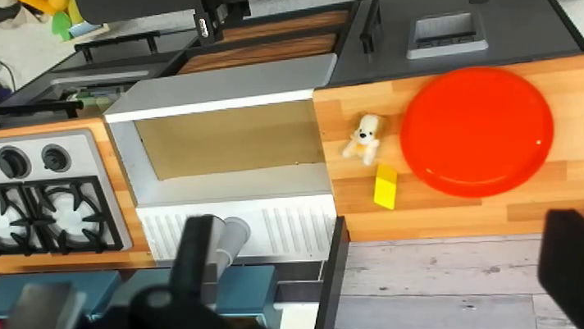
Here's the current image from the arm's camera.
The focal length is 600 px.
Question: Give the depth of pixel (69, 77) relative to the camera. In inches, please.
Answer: approximately 50.2 in

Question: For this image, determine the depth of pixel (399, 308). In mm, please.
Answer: approximately 729 mm

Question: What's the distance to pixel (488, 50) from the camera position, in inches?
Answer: approximately 31.6 in

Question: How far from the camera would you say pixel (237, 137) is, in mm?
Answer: approximately 991 mm

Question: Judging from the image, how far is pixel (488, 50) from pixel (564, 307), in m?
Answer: approximately 0.704 m

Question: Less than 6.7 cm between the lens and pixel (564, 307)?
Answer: no

